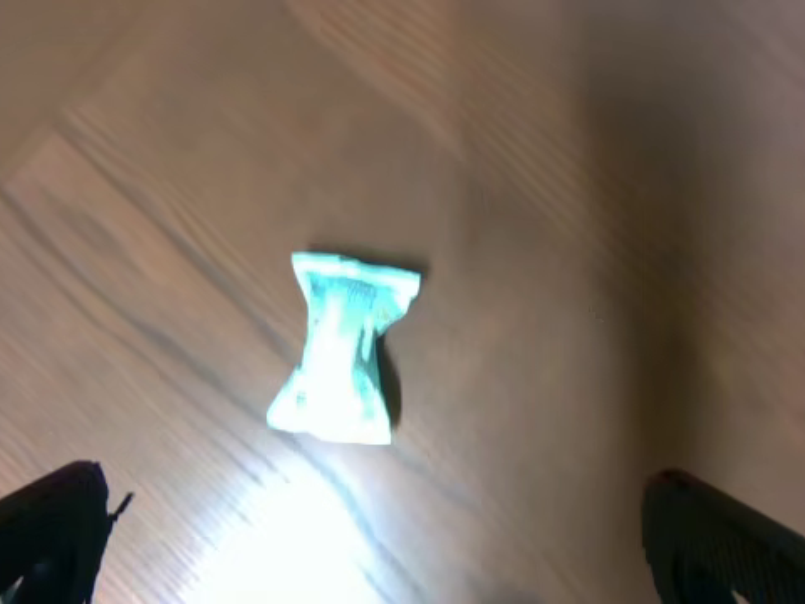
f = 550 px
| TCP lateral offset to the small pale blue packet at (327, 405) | 1.2 in left. |
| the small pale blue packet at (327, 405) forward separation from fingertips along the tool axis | 8.3 in. |
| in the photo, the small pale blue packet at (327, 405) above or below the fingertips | Above. |
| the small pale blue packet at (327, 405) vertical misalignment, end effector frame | 5.4 in down. |
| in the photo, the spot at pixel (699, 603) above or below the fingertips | Below. |
